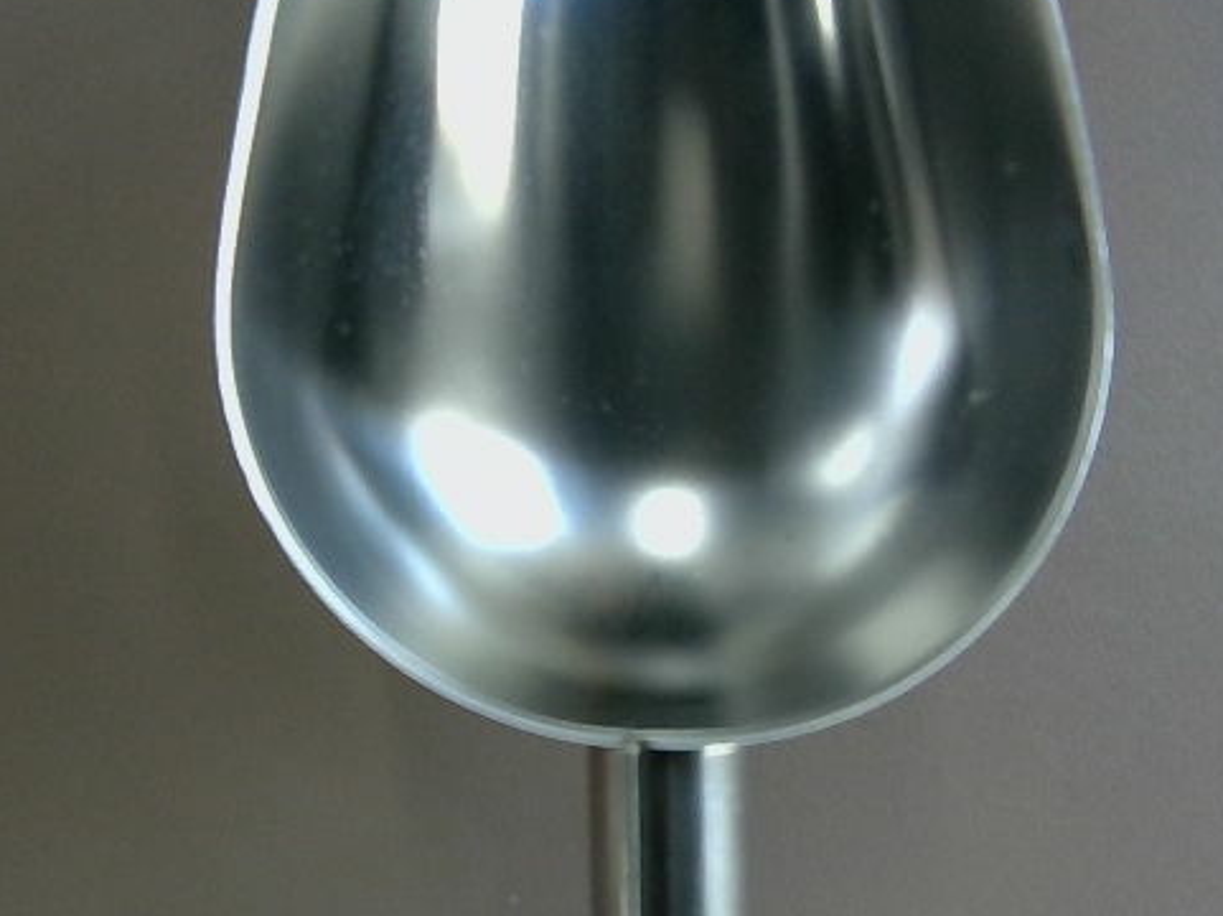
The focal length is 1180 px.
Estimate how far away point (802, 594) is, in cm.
14.0
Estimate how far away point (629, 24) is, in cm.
14.6
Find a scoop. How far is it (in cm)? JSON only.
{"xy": [667, 291], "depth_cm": 14.5}
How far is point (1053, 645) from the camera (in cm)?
21.0
